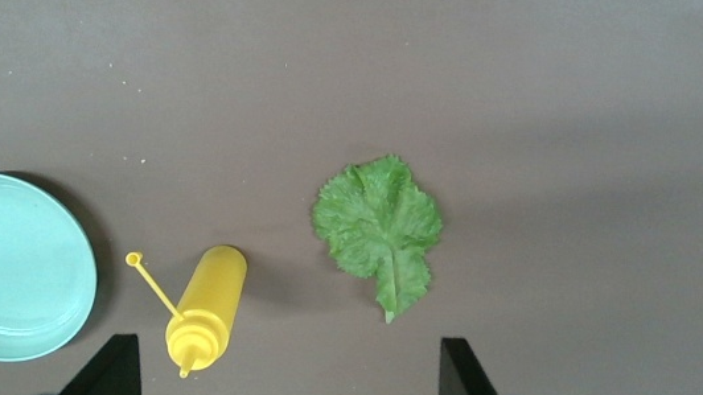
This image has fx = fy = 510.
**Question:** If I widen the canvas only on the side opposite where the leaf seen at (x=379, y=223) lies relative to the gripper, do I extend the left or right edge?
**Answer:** left

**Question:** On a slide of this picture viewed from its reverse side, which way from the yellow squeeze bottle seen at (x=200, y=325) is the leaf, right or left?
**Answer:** left

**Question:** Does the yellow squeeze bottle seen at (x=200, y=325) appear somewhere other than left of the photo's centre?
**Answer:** no

